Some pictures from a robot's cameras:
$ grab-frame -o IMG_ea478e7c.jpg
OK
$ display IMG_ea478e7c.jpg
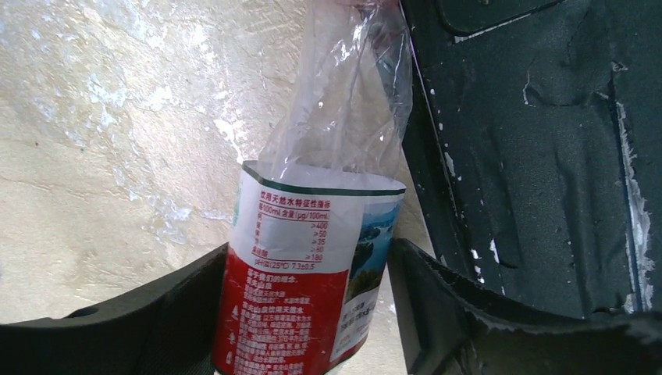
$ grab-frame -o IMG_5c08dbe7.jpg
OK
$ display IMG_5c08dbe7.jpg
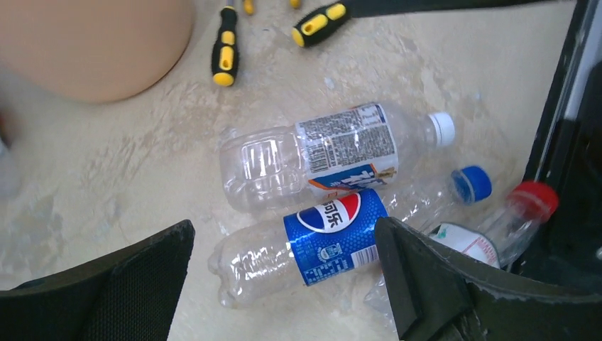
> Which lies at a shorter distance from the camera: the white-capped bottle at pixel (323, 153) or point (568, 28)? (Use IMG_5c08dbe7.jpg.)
white-capped bottle at pixel (323, 153)
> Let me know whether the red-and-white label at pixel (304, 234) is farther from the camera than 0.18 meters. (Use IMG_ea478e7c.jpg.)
no
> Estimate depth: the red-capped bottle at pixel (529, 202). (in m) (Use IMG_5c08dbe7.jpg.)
0.247
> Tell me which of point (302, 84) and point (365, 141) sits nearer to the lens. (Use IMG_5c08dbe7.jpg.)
point (365, 141)
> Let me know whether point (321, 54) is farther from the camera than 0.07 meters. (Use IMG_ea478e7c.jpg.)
yes
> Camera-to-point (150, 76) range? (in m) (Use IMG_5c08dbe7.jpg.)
0.343
